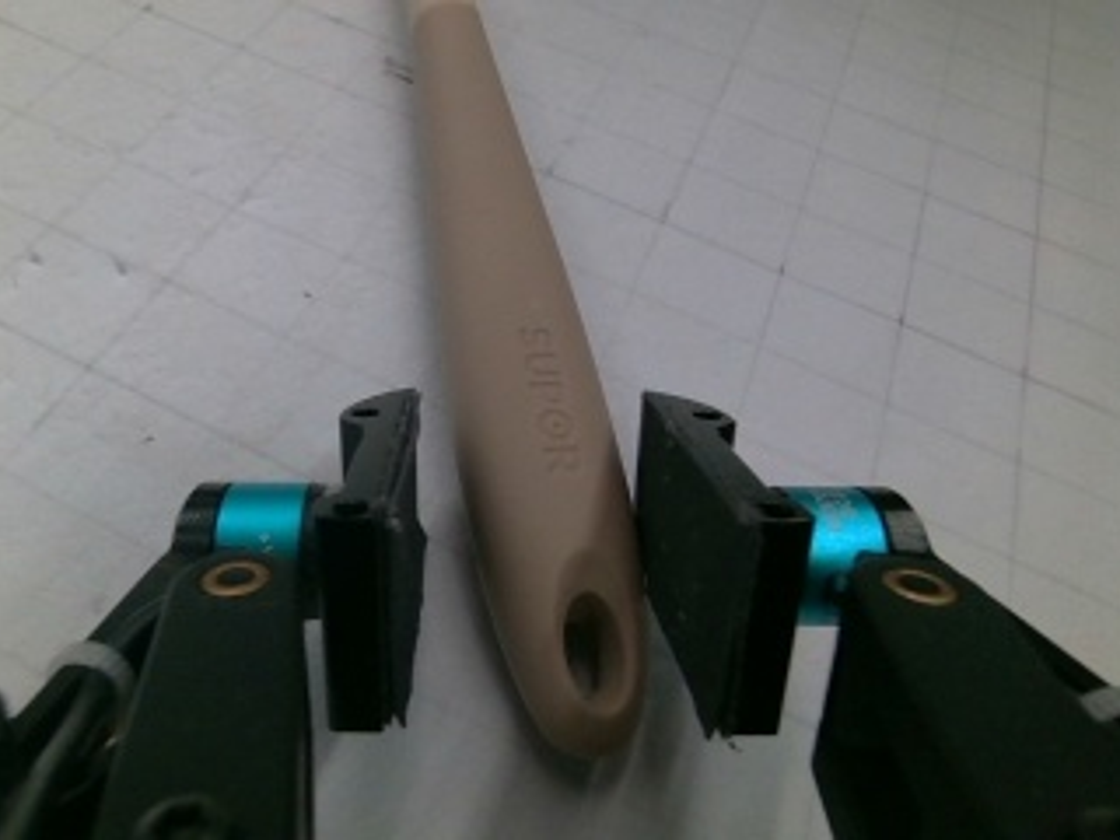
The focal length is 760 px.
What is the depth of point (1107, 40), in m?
0.200
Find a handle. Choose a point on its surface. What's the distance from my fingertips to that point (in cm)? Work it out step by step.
Where the fingertips would meet: pixel (519, 470), depth ≈ 11.4 cm
Handle: pixel (491, 264), depth ≈ 10.1 cm
Ahead = object depth - fingertip depth = 10.1 - 11.4 = -1.3 cm
Right of the fingertips ≈ -0.5 cm
Down from the fingertips ≈ -2.8 cm
Straight-line distance = √(ahead² + right² + down²) = √((-1.3)² + (-0.5)² + (-2.8)²) = 3.1 cm
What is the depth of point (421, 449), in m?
0.113
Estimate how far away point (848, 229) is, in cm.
15.2
